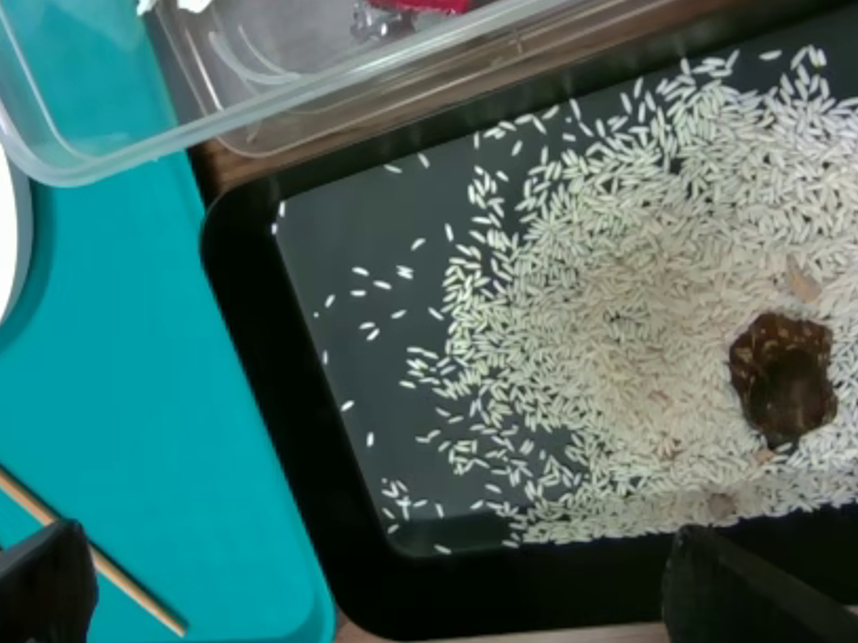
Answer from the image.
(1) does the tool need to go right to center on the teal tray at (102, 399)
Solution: no
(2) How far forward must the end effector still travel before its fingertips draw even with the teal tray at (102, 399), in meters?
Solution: approx. 0.206 meters
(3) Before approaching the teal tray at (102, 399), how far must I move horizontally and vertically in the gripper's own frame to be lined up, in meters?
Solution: 0.132 meters left, 0.103 meters down
